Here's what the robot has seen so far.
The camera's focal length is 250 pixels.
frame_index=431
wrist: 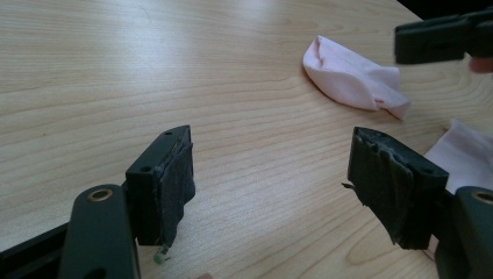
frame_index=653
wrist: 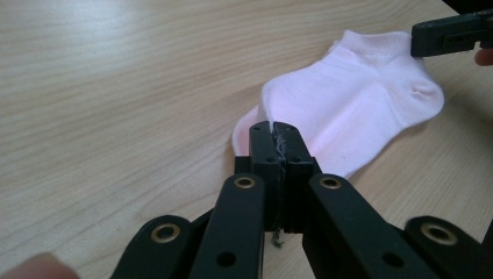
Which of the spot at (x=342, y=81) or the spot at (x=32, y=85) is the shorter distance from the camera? The spot at (x=32, y=85)
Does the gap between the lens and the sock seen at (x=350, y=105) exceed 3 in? Yep
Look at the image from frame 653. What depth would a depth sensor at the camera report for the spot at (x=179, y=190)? 4.6 in
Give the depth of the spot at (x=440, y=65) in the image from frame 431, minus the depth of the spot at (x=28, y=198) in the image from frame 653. 11.4 in
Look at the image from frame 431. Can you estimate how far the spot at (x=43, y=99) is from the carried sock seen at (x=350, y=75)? 8.0 in
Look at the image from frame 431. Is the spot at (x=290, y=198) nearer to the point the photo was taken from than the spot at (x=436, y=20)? Yep
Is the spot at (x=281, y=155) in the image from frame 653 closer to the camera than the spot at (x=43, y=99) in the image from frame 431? Yep
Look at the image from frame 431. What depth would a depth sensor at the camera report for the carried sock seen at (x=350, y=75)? 8.0 in
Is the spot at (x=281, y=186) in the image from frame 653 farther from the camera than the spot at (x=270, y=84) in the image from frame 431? Nope
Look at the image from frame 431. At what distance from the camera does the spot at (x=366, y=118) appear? 8.2 in
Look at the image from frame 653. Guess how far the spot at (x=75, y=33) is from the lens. 5.8 in
